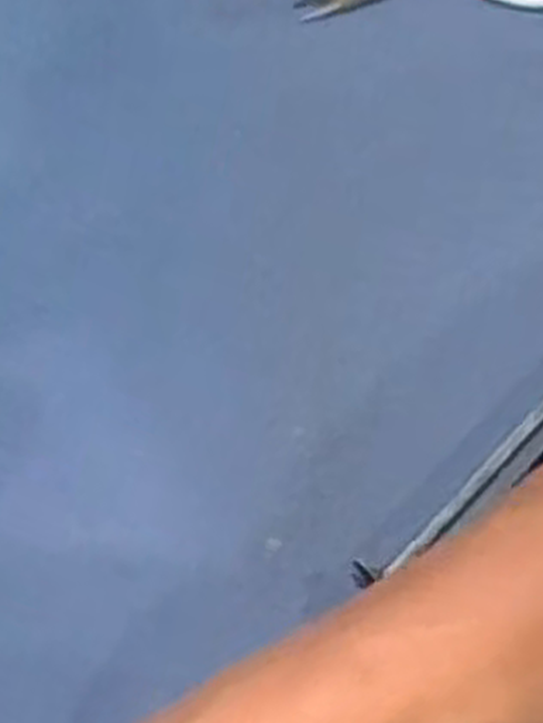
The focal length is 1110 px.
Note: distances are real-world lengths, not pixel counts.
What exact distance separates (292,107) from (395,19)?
0.08 metres

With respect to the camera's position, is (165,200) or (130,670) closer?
(130,670)

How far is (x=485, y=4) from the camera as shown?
25.74 inches

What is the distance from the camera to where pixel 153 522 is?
0.55 meters

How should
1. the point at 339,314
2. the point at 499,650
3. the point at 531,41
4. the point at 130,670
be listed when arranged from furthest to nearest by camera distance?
the point at 531,41, the point at 339,314, the point at 130,670, the point at 499,650

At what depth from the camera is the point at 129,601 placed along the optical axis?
21.05 inches

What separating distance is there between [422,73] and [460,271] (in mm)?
119

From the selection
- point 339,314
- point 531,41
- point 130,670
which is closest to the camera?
point 130,670

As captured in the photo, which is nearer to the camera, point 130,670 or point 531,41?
point 130,670

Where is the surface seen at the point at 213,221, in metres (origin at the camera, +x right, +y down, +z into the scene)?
(-0.032, -0.077, 0.615)

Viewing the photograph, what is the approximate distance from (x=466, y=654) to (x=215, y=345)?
34.8cm

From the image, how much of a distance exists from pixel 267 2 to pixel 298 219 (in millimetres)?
128

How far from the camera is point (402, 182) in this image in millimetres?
625

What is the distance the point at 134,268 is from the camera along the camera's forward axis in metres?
0.60

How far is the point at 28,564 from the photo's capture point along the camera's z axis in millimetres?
538

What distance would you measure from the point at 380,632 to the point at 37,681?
310mm

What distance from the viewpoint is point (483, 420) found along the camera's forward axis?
0.56 m

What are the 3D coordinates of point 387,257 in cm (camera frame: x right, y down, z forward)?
(6.2, -5.6, 60.7)

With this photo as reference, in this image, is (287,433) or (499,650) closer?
(499,650)

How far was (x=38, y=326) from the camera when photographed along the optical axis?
586mm

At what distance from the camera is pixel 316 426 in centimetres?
57.4

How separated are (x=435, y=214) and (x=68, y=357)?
0.21m

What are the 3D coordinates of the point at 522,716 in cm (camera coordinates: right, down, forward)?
(6.0, 8.6, 26.8)
